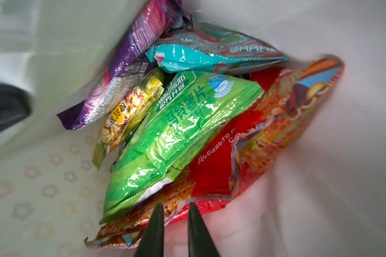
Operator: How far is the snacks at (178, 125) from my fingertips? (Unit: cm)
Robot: It measures 5.4 cm.
